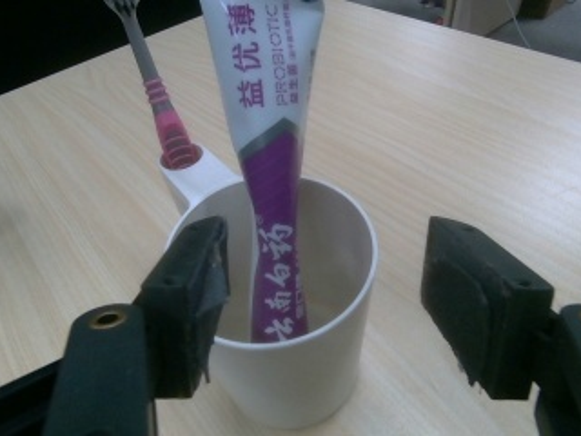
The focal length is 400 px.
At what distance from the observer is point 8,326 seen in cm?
24.2

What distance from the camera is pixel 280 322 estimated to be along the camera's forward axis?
15.0 centimetres

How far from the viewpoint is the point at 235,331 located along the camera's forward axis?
18.8 centimetres

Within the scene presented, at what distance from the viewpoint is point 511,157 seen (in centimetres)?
30.4

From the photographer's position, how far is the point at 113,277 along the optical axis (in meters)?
0.260

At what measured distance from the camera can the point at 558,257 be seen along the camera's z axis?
241 mm

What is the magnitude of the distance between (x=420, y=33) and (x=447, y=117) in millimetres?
173

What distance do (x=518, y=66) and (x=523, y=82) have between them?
3.3cm

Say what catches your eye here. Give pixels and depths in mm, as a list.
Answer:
- white cup (293, 380): 137 mm

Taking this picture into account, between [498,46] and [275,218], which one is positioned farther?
[498,46]

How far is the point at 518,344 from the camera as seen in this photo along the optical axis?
0.232ft

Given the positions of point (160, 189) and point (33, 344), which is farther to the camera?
point (160, 189)

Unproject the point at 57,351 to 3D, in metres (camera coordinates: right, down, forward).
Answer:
(-0.136, 0.078, 0.228)

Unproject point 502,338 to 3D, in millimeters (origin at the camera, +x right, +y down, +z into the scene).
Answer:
(38, 22, 71)

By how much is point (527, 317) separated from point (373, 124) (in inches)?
11.76

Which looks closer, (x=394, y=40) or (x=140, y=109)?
(x=140, y=109)

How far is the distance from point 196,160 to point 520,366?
5.98 inches

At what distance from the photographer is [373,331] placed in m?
0.219
